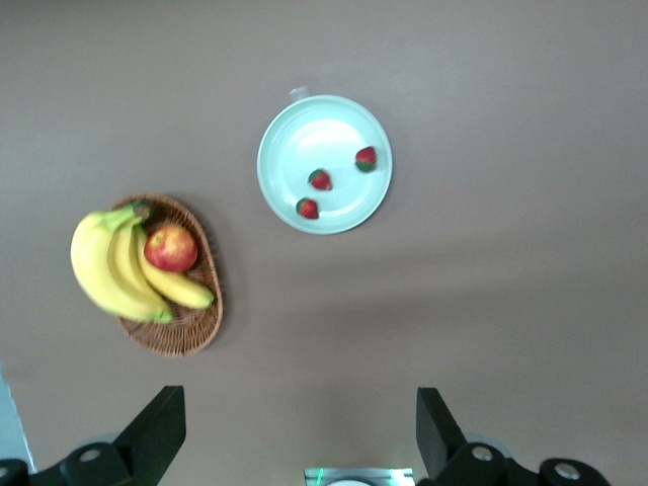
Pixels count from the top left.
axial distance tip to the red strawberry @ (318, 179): 42 cm.
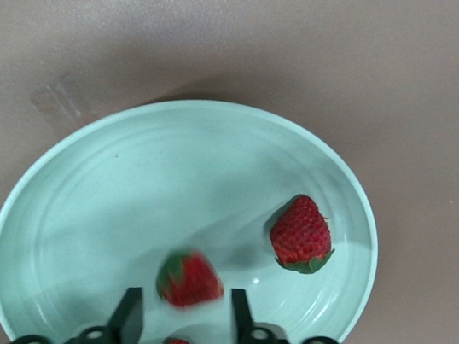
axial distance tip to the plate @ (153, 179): 1 cm.
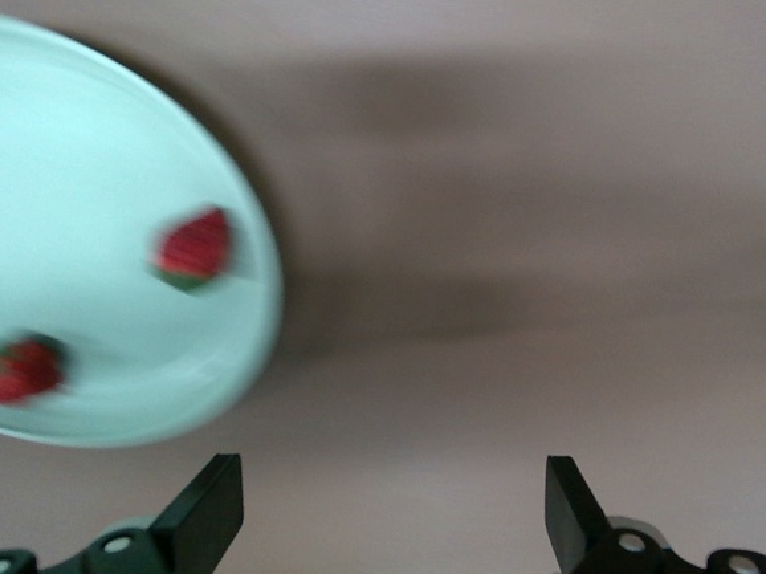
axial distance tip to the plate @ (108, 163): 7 cm.
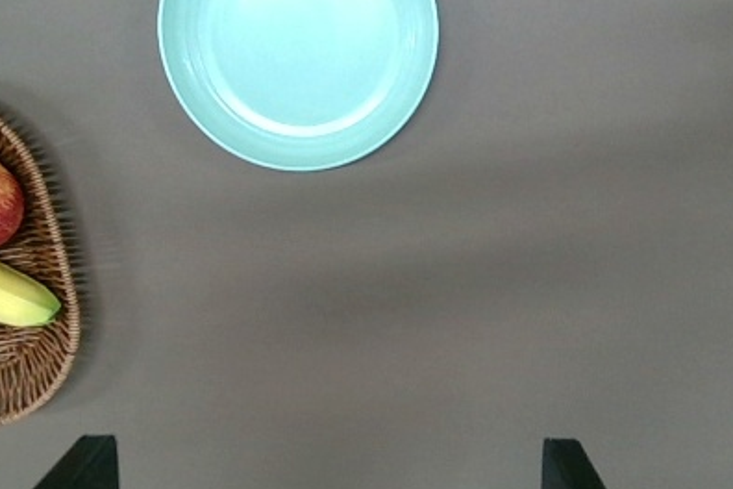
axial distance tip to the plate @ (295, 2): 37 cm.
